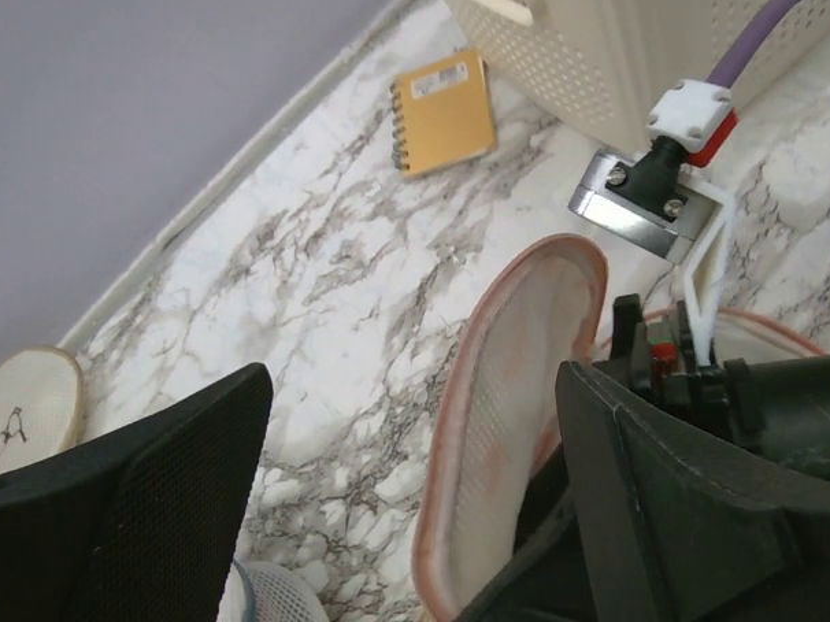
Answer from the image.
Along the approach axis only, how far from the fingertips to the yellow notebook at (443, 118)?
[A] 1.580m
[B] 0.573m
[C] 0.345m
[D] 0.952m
[C] 0.345m
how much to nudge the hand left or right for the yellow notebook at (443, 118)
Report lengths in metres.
right 0.011m
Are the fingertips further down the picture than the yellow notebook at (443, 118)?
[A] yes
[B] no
[A] yes
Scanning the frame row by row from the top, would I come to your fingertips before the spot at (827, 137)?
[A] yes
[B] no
[B] no
